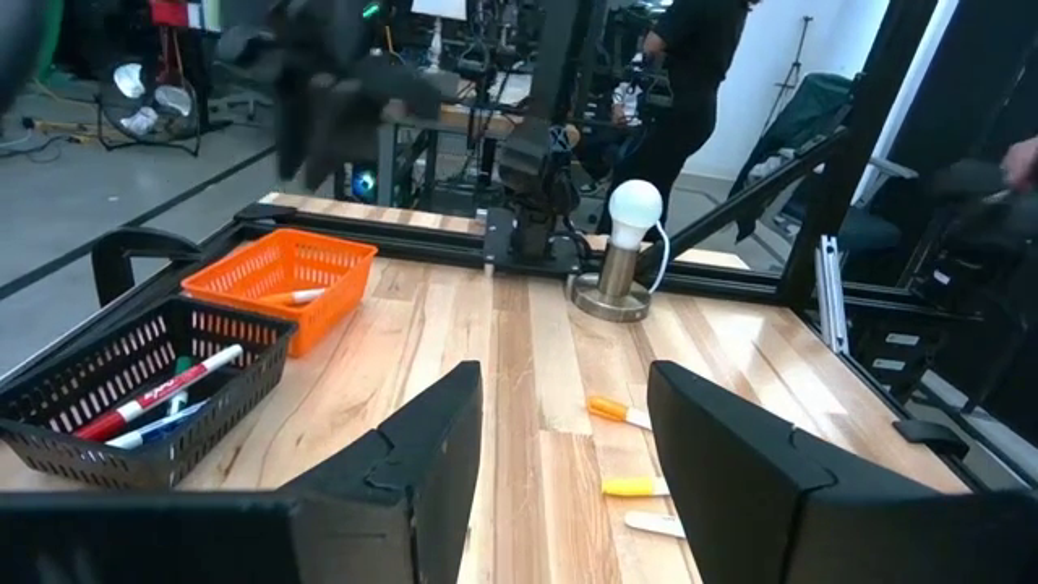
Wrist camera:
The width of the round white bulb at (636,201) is 2 inches.
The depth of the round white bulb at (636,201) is 22 inches.
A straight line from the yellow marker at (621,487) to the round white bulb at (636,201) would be 12 inches long.
